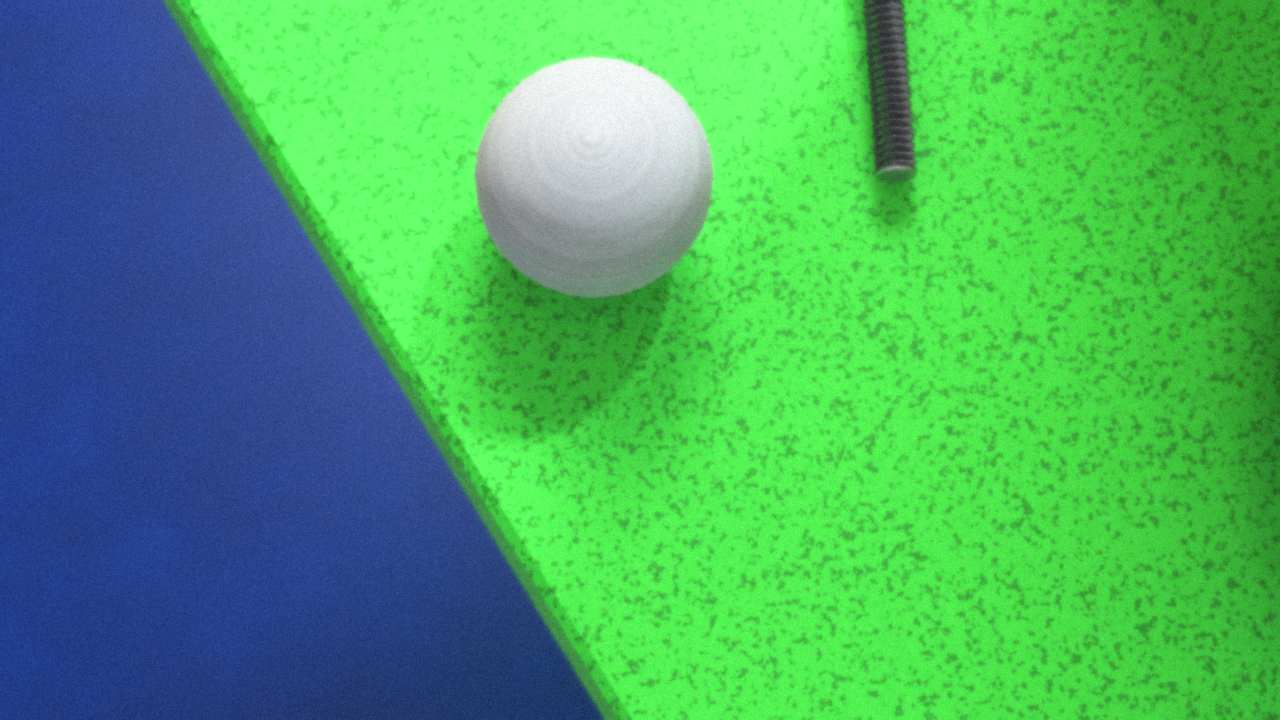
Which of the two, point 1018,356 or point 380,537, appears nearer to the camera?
point 1018,356

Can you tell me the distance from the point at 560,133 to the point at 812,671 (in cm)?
10.6

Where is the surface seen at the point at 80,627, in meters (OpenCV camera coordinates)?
(-0.241, 0.115, 1.302)

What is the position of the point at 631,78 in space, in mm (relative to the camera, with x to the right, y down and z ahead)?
(-1, -49, 530)

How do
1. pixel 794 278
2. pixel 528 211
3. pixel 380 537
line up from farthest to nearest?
pixel 380 537, pixel 794 278, pixel 528 211

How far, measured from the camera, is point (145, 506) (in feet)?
4.322

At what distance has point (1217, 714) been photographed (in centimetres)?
53.5

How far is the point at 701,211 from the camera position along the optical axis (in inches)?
21.04

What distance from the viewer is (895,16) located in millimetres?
563

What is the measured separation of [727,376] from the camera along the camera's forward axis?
1.814 ft

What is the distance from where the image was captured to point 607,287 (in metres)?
0.534

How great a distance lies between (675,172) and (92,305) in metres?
0.856

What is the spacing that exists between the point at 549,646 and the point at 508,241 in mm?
781

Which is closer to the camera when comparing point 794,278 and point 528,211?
point 528,211

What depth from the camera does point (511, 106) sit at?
531 millimetres

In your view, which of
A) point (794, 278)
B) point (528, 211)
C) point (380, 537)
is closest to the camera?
point (528, 211)

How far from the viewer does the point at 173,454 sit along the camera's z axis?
1.324 metres

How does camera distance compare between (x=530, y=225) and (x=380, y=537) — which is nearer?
(x=530, y=225)

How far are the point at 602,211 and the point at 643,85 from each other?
25 mm

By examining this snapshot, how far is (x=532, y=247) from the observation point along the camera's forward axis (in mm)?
528

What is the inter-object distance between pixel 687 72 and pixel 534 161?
0.058 meters

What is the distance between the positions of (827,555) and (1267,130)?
0.117 metres

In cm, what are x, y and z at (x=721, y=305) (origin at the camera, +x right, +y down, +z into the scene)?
(1.5, -1.0, 55.7)
